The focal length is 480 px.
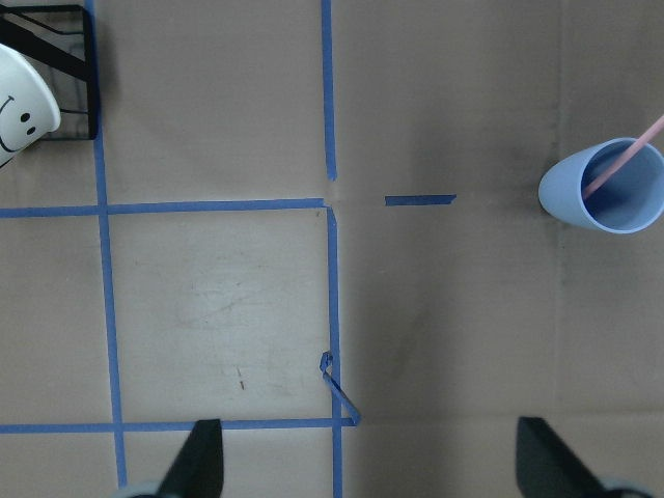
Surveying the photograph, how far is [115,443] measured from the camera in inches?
20.80

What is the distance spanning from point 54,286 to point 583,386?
0.578m

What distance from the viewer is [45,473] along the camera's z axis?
0.532 meters

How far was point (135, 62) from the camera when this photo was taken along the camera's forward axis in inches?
19.22

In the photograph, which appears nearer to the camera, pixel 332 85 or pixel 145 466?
pixel 332 85

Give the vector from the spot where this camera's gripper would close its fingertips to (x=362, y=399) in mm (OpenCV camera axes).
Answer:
(17, 106, 361)

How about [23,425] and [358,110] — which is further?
[23,425]

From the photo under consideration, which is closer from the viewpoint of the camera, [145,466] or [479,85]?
[479,85]

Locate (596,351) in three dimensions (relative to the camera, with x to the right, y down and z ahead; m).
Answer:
(0.278, 0.110, 0.514)

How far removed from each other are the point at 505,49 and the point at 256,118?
26.2cm

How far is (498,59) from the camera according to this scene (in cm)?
48.5

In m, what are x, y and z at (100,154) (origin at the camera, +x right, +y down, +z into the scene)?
(-0.245, -0.098, 0.497)

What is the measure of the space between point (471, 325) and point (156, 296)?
13.30 inches

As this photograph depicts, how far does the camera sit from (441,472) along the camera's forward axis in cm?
52.9

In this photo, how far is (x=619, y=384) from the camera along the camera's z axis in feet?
1.697

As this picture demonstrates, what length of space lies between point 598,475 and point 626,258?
0.795 feet

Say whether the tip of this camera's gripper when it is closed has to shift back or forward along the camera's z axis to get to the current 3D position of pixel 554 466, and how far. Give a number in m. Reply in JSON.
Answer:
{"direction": "back", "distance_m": 0.041}

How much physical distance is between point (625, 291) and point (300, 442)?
0.385 m

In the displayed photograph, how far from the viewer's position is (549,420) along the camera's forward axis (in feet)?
1.714

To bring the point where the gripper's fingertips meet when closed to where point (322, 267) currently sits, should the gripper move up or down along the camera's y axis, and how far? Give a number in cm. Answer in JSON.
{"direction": "up", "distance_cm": 3.9}

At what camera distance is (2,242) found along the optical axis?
0.506m

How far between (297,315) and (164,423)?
19.0 centimetres

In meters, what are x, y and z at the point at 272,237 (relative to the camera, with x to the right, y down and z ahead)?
(-0.067, -0.012, 0.505)

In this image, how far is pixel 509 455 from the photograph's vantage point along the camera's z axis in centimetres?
52.7

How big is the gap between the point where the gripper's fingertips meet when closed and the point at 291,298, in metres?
0.356
